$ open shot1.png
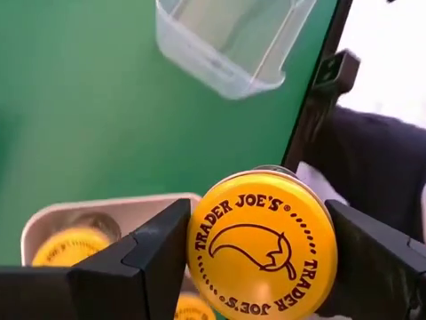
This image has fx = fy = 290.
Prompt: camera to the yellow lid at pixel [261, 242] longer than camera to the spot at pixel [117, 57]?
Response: No.

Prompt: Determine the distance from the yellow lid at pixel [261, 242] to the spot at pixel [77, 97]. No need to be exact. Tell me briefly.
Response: 26 cm

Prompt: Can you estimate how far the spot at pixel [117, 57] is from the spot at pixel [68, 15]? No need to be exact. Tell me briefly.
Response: Best guess: 6 cm.

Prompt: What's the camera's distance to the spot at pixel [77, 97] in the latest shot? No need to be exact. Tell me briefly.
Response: Approximately 28 cm.

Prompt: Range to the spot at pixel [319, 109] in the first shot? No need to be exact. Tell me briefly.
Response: Its depth is about 36 cm.

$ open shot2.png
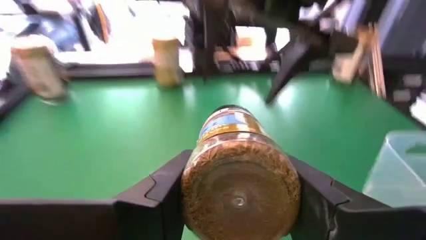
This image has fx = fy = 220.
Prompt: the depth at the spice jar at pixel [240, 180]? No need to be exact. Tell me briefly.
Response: I'd say 7 cm.

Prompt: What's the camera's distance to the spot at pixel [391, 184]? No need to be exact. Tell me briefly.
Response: It's 22 cm away.

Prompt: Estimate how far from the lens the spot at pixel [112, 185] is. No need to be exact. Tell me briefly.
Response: It's 27 cm away.

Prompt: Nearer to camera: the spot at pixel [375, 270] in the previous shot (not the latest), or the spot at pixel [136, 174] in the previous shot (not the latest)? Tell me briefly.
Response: the spot at pixel [375, 270] in the previous shot (not the latest)

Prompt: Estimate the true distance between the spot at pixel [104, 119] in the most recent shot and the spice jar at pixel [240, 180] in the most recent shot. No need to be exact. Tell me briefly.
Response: Looks like 36 cm.

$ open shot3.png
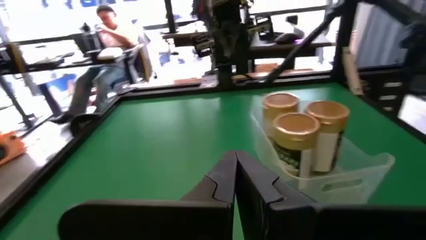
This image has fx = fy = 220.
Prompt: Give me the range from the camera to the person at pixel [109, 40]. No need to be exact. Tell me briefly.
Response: Maybe 212 cm.

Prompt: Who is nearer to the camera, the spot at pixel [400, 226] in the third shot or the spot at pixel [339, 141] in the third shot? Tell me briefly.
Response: That's the spot at pixel [400, 226] in the third shot.

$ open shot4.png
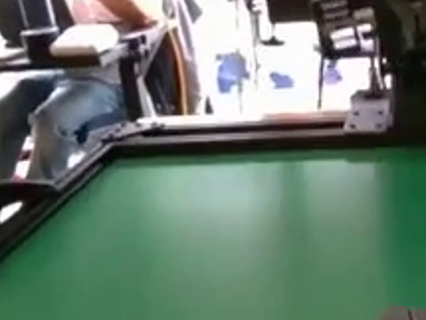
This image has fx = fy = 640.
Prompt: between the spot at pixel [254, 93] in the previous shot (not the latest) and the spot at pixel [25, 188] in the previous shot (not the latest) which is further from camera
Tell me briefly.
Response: The spot at pixel [254, 93] in the previous shot (not the latest), by depth.

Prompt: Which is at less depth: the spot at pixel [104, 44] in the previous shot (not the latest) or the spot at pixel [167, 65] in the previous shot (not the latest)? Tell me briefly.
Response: Closer: the spot at pixel [104, 44] in the previous shot (not the latest)

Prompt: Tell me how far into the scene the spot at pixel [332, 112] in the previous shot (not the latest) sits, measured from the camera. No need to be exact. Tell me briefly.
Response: Approximately 30 cm.

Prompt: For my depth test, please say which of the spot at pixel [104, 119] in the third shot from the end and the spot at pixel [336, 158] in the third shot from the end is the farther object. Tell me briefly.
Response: The spot at pixel [104, 119] in the third shot from the end, by depth.

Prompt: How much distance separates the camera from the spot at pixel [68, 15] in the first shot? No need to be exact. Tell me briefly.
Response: Depth: 29 cm.

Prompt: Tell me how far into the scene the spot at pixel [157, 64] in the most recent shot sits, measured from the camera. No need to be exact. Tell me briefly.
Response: 257 cm, roughly.

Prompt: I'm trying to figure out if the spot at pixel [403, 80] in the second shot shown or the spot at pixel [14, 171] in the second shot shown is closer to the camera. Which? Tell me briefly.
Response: Should be the spot at pixel [14, 171] in the second shot shown.

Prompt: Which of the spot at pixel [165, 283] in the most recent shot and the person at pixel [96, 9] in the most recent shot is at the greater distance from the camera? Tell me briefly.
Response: the person at pixel [96, 9] in the most recent shot

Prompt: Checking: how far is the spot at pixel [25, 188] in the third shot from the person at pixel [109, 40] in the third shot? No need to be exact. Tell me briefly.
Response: approx 210 cm

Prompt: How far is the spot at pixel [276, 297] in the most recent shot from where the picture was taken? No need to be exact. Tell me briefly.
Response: The depth is 45 cm.

